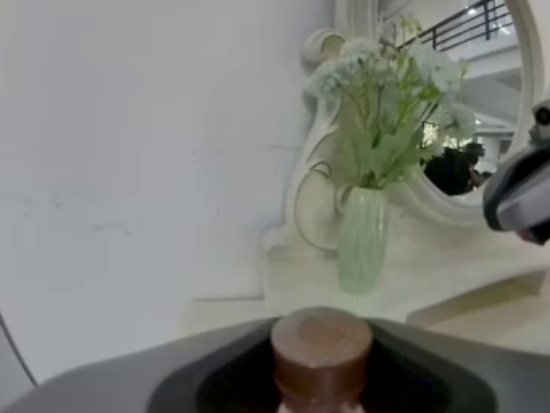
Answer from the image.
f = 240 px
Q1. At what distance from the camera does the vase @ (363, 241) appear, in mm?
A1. The camera is 266 millimetres from the vase @ (363, 241).

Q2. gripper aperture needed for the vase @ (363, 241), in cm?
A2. The vase @ (363, 241): about 5.4 centimetres.

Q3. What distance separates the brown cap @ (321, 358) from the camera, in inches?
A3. I'd estimate 3.0 inches.

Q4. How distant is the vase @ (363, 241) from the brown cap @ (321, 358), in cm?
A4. It's about 19.9 centimetres.

